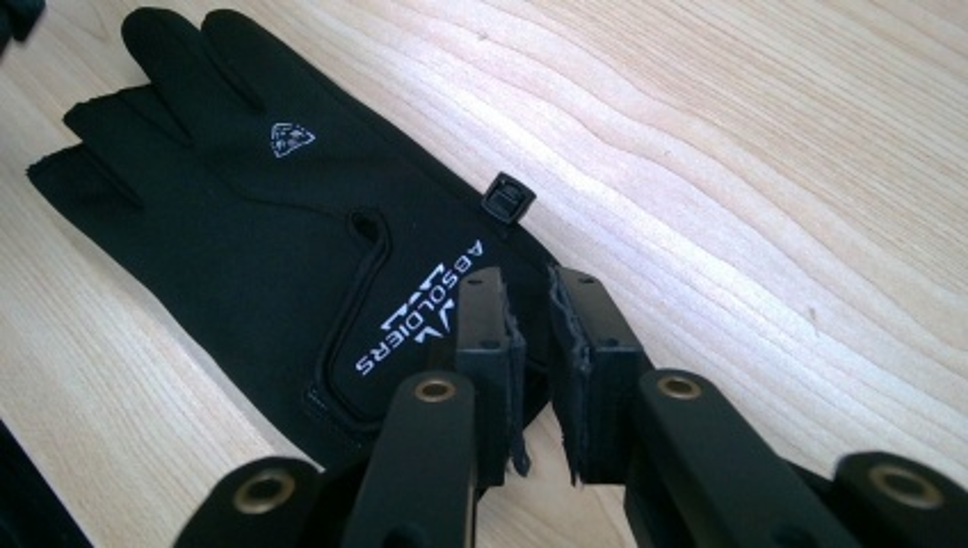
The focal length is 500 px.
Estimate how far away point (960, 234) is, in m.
0.173
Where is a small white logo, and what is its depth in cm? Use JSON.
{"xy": [291, 135], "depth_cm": 16.9}
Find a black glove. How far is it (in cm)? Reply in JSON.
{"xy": [300, 234], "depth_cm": 15.9}
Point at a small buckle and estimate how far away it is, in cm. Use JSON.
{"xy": [510, 197], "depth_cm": 16.0}
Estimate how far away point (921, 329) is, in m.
0.165
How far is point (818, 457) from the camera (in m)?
0.156
